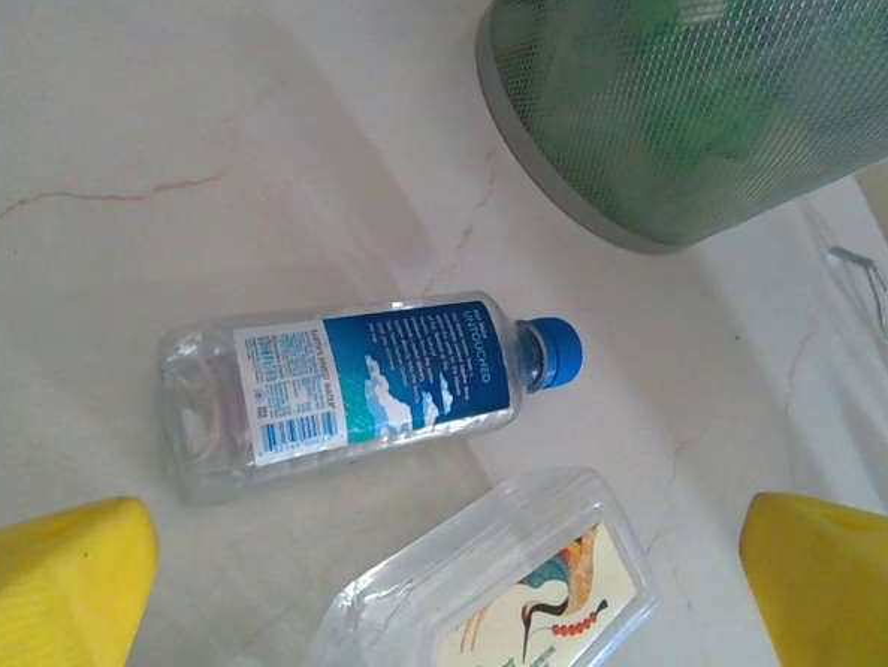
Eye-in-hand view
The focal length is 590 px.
1. The crushed bottle seen at (512, 592): which way does the blue-labelled bottle seen at (362, 391) have to move to get there, right or left?
Right
2. Does the blue-labelled bottle seen at (362, 391) need to move down or up in the image so that it reaches the crushed bottle seen at (512, 592)?
Down
